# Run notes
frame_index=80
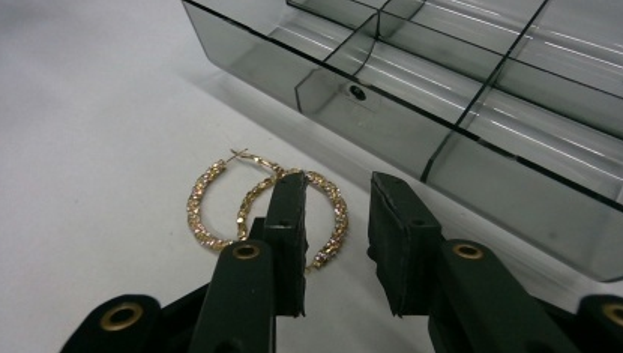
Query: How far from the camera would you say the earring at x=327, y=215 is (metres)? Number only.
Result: 0.128
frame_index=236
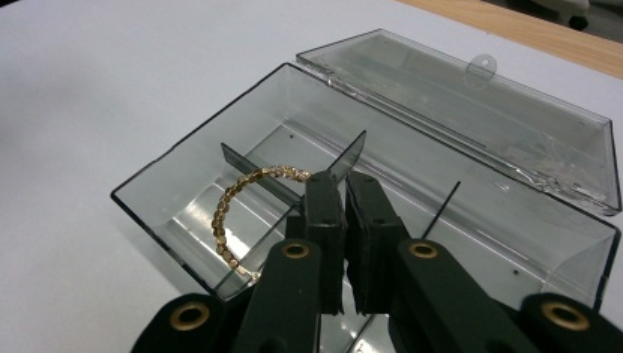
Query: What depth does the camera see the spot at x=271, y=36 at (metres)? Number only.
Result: 0.291
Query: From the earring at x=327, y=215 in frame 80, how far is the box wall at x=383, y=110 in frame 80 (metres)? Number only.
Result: 0.047
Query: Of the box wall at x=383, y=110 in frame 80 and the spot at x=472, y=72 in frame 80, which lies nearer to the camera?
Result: box wall at x=383, y=110 in frame 80
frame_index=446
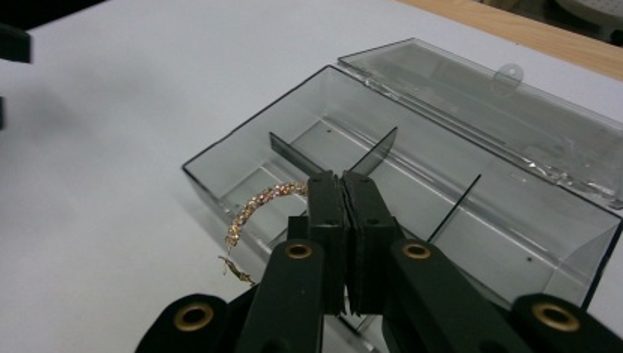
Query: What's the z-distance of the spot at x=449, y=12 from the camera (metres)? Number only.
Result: 0.372
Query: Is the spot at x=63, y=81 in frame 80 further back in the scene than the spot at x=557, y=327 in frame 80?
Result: yes
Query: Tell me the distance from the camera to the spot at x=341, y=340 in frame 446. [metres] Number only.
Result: 0.162
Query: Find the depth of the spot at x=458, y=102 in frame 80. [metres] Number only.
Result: 0.146
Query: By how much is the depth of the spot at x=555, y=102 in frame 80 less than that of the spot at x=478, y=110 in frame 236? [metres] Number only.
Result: 0.097
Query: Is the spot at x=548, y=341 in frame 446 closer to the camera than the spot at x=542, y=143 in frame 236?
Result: yes
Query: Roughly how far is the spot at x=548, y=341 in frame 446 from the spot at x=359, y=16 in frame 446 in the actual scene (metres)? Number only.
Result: 0.356
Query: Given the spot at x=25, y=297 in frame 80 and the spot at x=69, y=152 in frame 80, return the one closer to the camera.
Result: spot at x=25, y=297 in frame 80
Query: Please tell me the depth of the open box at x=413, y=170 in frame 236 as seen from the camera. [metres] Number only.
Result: 0.187
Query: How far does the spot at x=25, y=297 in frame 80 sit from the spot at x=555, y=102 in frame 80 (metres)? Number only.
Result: 0.221
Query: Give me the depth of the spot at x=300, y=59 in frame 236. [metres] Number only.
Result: 0.200
